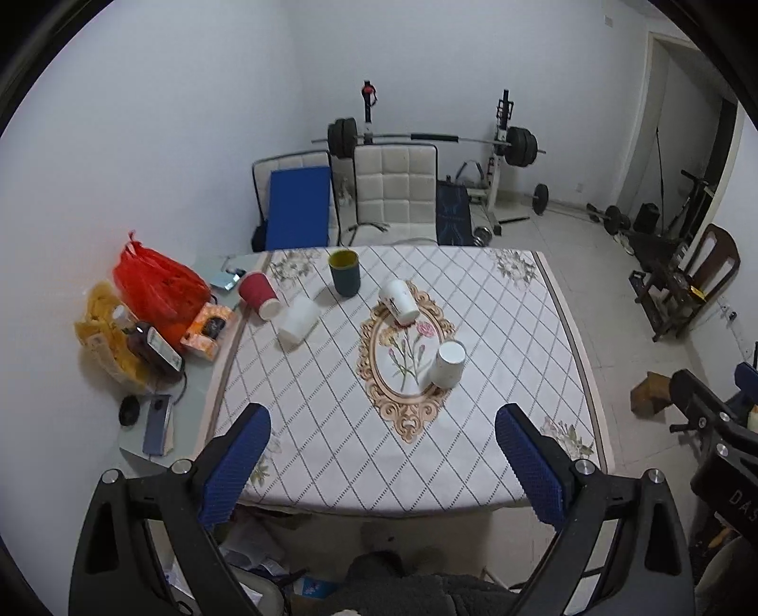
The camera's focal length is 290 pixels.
Which of the white paper cup located at [448, 364] or the red cup located at [258, 294] does not have the other one to its right, from the camera's view? Answer: the white paper cup
Could the gripper sweep through the whole left half of the photo and hit the red cup located at [258, 294]? Answer: yes
